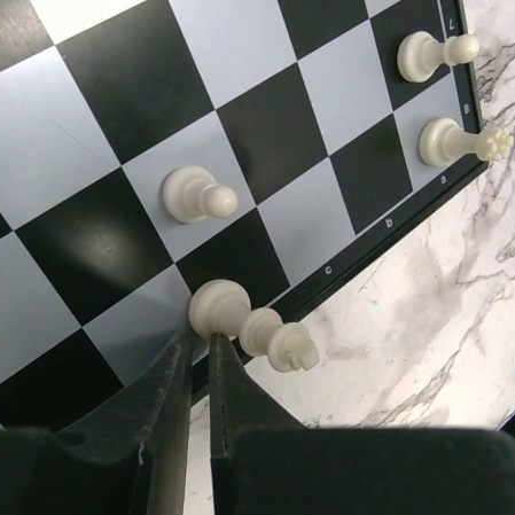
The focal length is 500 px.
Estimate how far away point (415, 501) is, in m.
0.031
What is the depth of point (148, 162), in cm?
13.3
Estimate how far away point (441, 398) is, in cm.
26.2
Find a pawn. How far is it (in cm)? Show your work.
Position in the image: (199, 195)
Edge pixels: (194, 165), (202, 219)
Size in the image = sqrt((202 - 194)**2 + (219 - 165)**2) = 55 px
Actual size ~ 1.5 cm
Distance = focal length * actual size / size in the image = 500 * 1.5 / 55 = 13.6 cm
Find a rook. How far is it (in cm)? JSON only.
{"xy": [458, 142], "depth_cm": 17.5}
